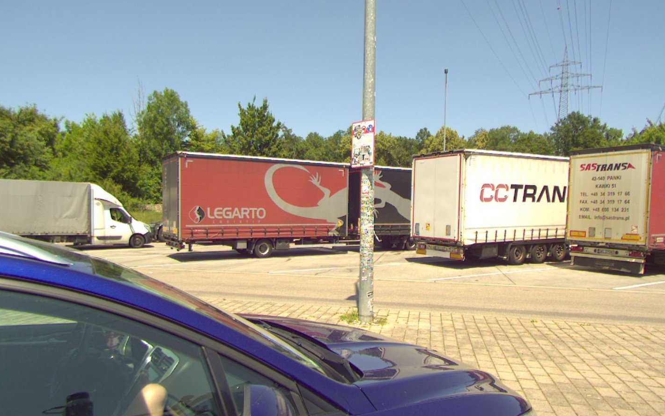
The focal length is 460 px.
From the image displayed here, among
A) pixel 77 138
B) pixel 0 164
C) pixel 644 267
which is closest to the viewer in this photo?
pixel 644 267

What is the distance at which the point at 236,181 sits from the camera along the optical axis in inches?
722

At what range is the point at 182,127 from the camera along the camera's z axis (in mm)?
41172

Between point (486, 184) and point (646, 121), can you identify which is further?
point (646, 121)

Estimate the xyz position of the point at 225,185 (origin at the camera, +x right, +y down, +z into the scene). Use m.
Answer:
(-4.25, -0.86, 18.05)

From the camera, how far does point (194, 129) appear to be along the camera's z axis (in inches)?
1641

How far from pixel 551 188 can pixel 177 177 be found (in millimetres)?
14671

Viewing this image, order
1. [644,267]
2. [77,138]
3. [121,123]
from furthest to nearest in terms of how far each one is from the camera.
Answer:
[121,123] → [77,138] → [644,267]

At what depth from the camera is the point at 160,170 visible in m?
18.9

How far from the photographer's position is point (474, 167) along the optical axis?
16.5 m

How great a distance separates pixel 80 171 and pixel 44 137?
1003cm

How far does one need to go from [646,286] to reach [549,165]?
712cm

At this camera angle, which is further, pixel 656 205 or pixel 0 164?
pixel 0 164

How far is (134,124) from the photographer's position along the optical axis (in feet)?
156

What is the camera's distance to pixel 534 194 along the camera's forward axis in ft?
60.4

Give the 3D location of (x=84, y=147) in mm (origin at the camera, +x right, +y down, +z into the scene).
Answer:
(-20236, -4741, 36780)

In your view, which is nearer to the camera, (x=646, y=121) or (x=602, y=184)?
(x=602, y=184)

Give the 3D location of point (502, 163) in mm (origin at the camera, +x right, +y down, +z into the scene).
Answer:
(6158, -1520, 17291)

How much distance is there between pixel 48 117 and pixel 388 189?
36729 millimetres

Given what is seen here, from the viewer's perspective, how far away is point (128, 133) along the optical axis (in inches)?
1720

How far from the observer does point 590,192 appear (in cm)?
1620

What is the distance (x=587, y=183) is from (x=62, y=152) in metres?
43.3

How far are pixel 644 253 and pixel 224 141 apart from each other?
123ft
